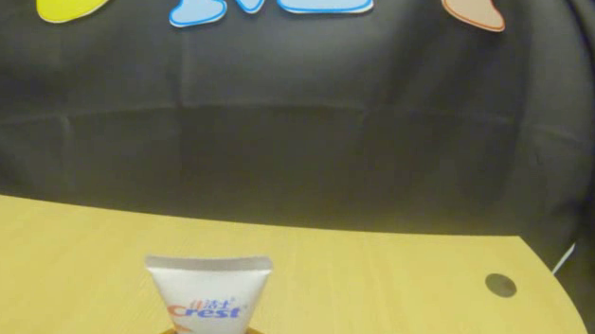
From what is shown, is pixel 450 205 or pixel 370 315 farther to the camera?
pixel 450 205

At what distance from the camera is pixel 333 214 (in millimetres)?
520

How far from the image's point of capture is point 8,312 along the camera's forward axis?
0.172 metres

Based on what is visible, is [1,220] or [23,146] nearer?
[1,220]

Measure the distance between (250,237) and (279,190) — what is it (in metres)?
0.137

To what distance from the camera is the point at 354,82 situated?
463 millimetres

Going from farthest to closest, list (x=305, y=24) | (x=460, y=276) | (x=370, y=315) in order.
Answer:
(x=305, y=24) → (x=460, y=276) → (x=370, y=315)

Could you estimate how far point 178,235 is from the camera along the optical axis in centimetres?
38.2

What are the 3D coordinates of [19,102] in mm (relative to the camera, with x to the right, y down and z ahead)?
(-636, -209, 487)

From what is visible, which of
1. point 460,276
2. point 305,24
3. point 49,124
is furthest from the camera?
point 49,124

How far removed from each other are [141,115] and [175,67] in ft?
0.396

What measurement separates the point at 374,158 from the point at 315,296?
0.283m

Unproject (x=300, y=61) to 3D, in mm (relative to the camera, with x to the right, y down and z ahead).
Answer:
(14, -190, 461)

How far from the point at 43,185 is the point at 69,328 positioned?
0.535 m

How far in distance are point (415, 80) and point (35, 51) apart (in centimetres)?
78.8

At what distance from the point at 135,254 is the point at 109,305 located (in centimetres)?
10.1

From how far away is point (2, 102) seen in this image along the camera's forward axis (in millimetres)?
483

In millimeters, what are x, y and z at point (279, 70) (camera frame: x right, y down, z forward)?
(-20, -175, 467)

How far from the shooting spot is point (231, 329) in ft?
0.333

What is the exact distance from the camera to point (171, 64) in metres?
0.476

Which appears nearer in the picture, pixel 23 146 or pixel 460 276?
pixel 460 276

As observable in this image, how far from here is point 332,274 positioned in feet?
1.082

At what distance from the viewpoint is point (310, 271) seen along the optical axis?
0.334 meters
